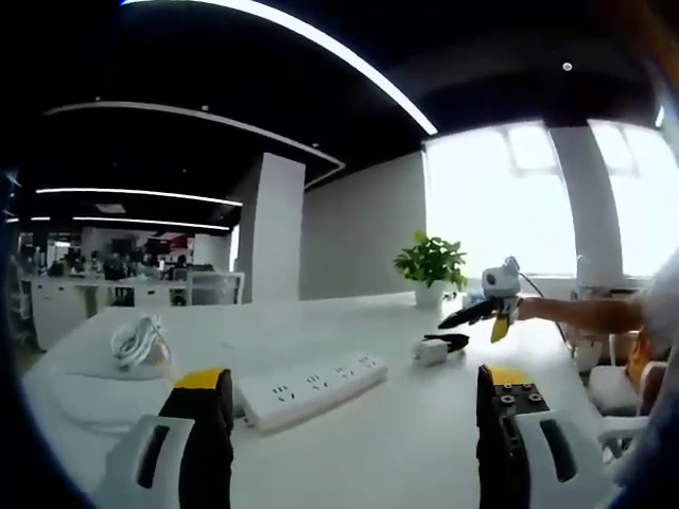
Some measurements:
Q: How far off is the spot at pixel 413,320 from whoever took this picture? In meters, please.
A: 0.716 meters.
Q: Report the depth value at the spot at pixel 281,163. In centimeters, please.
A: I'd say 291.2 centimeters.
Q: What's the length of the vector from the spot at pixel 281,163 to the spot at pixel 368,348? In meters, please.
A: About 3.152 meters apart.
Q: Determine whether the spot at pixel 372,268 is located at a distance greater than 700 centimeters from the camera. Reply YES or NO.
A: NO.
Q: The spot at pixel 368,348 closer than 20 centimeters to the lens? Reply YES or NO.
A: NO.
